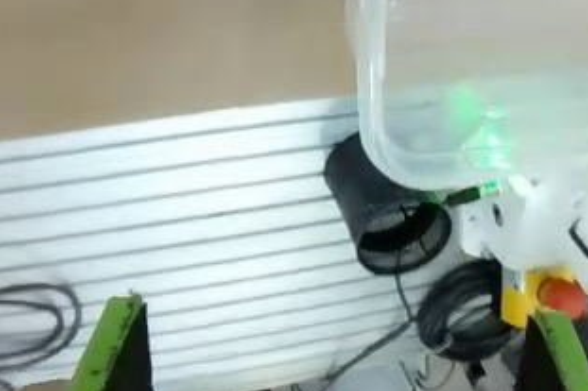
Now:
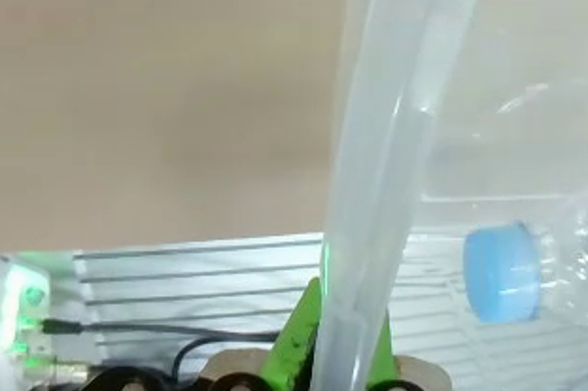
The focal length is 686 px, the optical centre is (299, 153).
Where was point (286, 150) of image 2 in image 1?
out of view
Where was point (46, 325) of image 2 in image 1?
out of view
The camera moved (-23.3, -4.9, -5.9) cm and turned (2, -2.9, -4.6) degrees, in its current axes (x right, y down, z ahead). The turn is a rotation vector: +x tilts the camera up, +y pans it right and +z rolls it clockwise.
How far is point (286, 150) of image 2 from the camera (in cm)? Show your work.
In image 1: out of view, so can't triangulate
Estimated depth: about 36.3 cm
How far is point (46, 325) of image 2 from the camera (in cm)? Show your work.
In image 1: out of view, so can't triangulate
Estimated depth: about 56.1 cm
